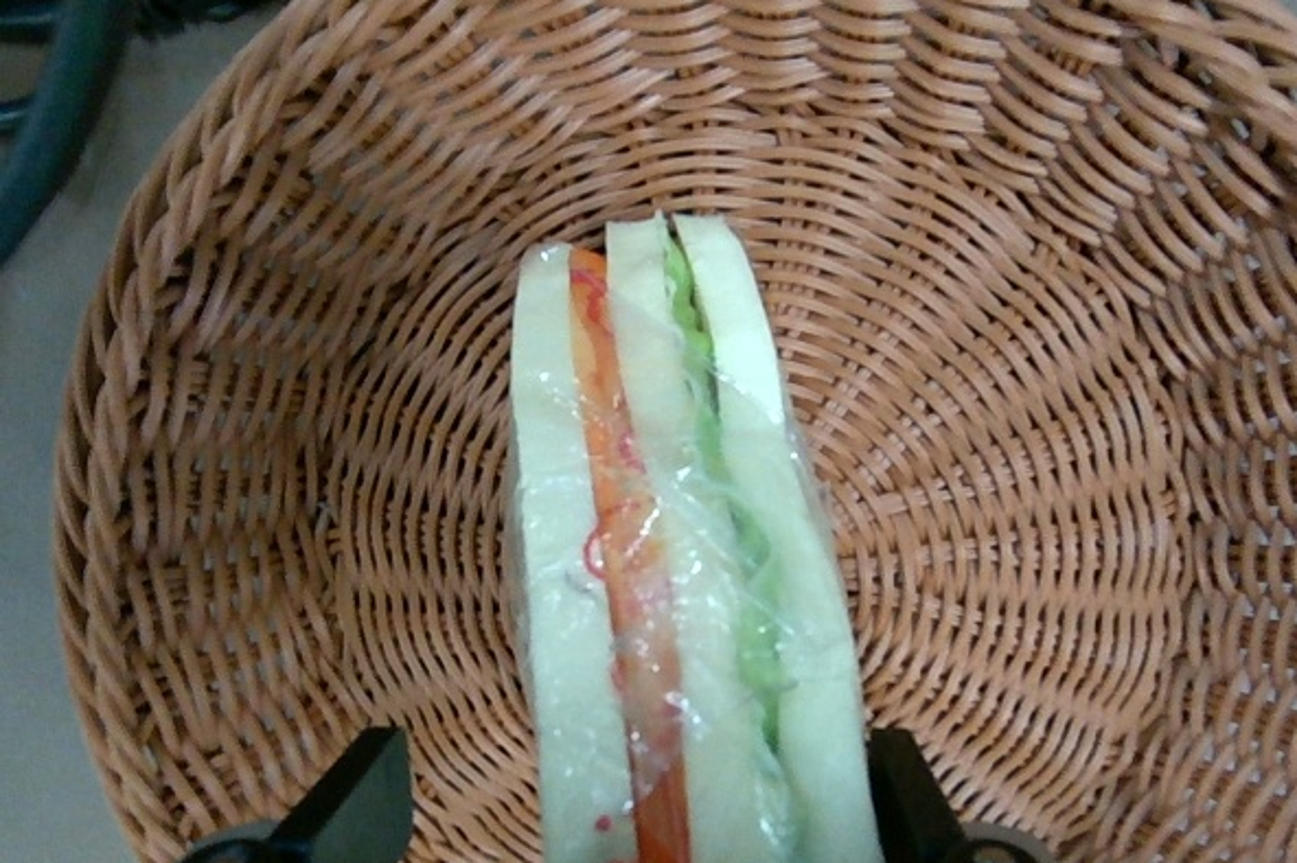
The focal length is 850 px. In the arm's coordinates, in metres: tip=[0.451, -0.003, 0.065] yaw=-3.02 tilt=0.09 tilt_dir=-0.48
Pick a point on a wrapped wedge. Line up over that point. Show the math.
Wrapped wedge: at (671, 691)
Where the gripper would land: (644, 756)
Error right in the image ≈ 0.010 m
Error up in the image ≈ 0.027 m
Image right, in the arm's axes = (cos(yaw), sin(yaw)) = (cos(-3.02), sin(-3.02)) = (-0.993, -0.121)
Image up, in the arm's axes = (-sin(yaw), cos(yaw)) = (0.121, -0.993)
Move = error right × image right + error up × image up = 0.010 × (-0.993, -0.121) + 0.027 × (0.121, -0.993) = (-0.007, -0.028) m
Target = tip + move = (0.451, -0.003) + (-0.007, -0.028) = (0.444, -0.031) m
Length of the move = √((-0.007)² + (-0.028)²) = 0.029 m
Lined up already (within 0.02 m)? 0.029 ≥ 0.02, so no
